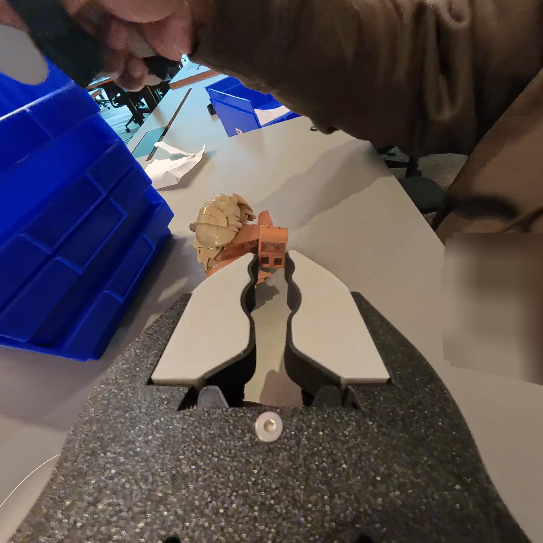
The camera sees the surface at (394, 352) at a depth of 0.070 m.
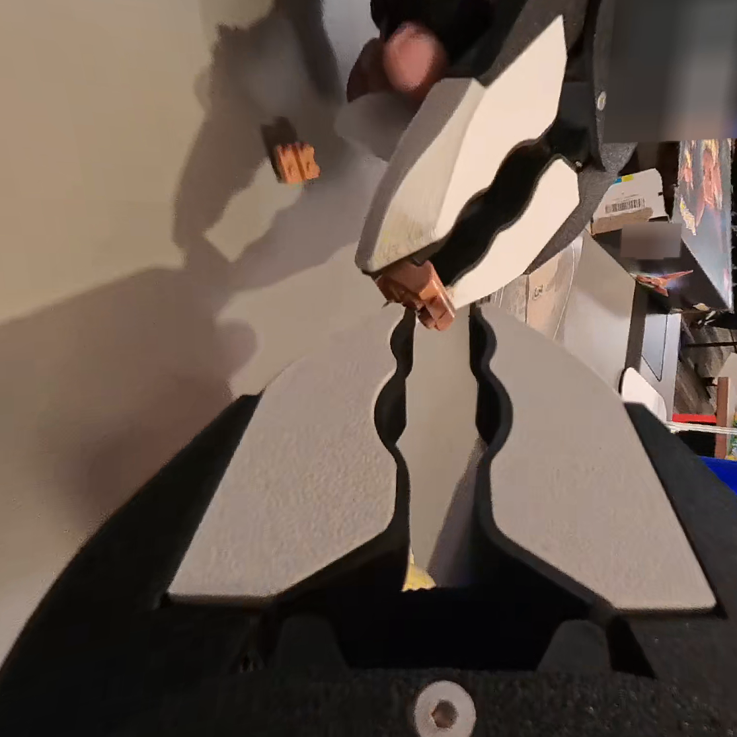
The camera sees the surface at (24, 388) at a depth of 0.174 m.
